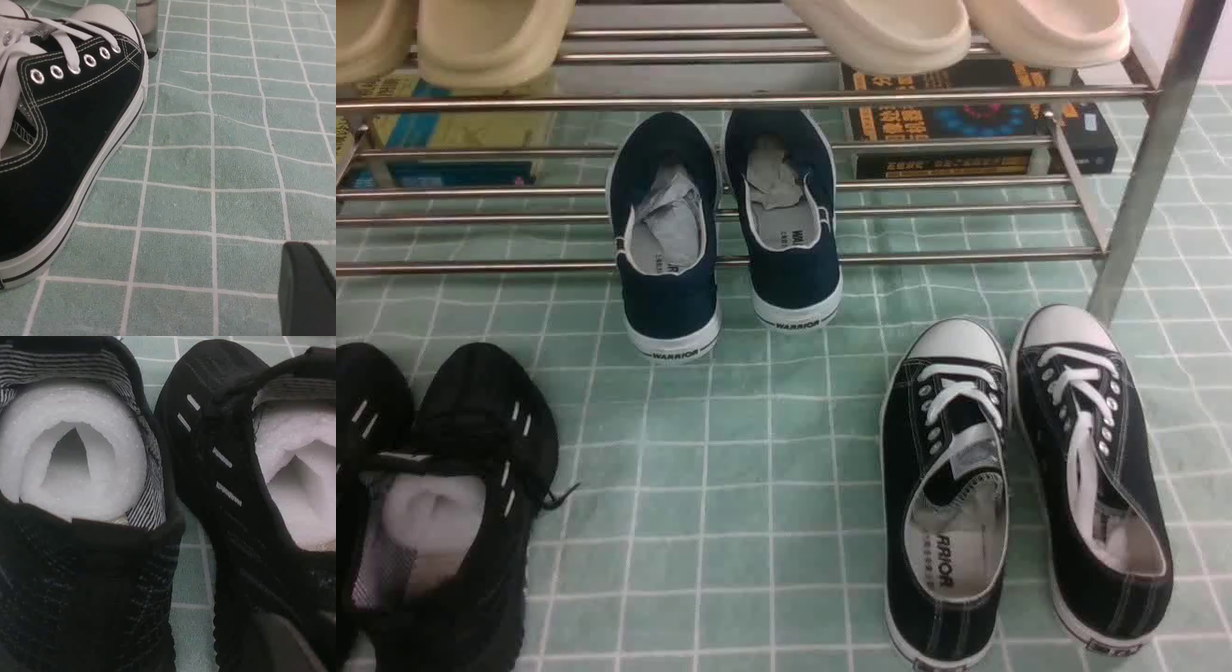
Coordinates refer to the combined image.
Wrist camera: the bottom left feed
Can you estimate how far the rolled white foam sheet at (67, 450) is from pixel (118, 639)? Answer: about 10.3 centimetres
Which one's further back, the rolled white foam sheet at (67, 450) or pixel (108, 623)? Answer: the rolled white foam sheet at (67, 450)
For this photo, is pixel (7, 443) or pixel (177, 469) closer to the camera? Answer: pixel (7, 443)
How far into the scene is pixel (8, 517), counting from the camera? Answer: about 17.1 centimetres
Depth-wise, which is further back, pixel (162, 596) or pixel (314, 636)? Answer: pixel (162, 596)
